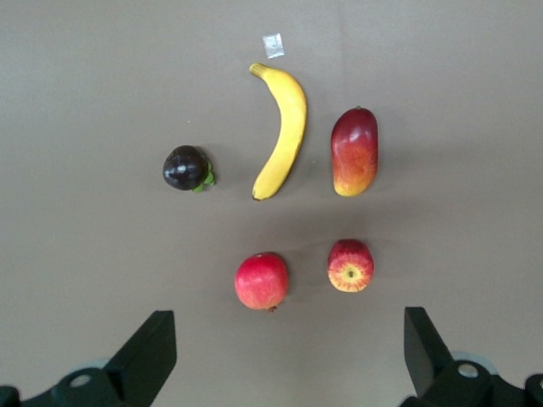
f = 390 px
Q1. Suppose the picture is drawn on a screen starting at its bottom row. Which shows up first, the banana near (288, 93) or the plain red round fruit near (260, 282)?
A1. the plain red round fruit

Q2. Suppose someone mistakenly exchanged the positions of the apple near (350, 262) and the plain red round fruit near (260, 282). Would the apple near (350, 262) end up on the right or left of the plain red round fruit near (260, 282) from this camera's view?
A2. left

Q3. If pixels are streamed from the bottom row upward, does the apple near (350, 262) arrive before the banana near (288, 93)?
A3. yes

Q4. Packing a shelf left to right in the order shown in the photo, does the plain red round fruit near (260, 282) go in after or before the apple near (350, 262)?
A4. before

